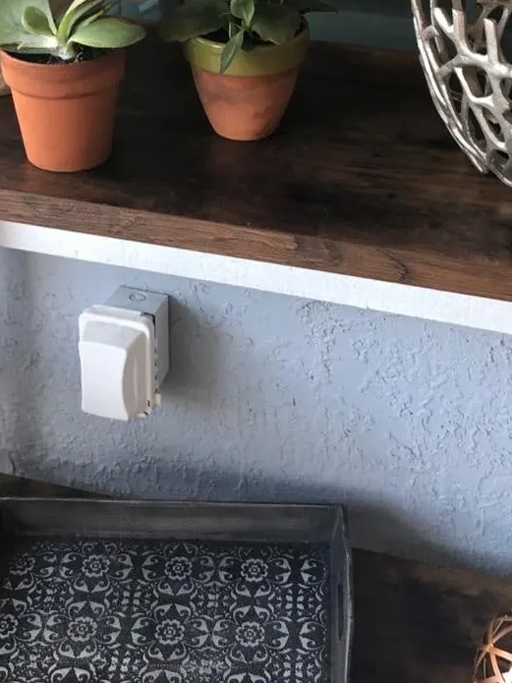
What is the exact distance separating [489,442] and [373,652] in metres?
0.25

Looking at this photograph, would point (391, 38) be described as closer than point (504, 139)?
No

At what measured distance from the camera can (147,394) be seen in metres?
1.35

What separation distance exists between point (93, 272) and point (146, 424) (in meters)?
0.20

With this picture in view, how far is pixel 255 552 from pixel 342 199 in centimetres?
60

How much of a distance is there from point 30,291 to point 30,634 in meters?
0.37

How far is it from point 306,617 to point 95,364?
1.14ft

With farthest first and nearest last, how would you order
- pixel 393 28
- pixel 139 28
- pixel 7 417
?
pixel 7 417
pixel 393 28
pixel 139 28

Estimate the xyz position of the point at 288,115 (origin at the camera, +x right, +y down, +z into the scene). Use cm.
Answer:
(3, -19, 99)

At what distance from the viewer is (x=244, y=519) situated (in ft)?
4.50

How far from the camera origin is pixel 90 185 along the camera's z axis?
2.89 ft

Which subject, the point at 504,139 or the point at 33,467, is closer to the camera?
the point at 504,139

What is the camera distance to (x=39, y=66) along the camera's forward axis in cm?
84

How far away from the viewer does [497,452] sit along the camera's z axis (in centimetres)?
131

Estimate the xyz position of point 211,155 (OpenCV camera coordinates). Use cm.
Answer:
(-3, -14, 92)

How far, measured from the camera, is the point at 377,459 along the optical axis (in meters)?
1.36

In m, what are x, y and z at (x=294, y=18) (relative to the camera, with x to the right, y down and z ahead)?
(0.03, -0.25, 0.89)

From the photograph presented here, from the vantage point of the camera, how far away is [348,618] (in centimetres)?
121

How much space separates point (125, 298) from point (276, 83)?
478 mm

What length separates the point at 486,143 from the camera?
859 mm

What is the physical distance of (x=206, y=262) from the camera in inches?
49.2

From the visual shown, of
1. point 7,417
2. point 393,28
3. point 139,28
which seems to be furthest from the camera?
point 7,417

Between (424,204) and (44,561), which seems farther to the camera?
(44,561)
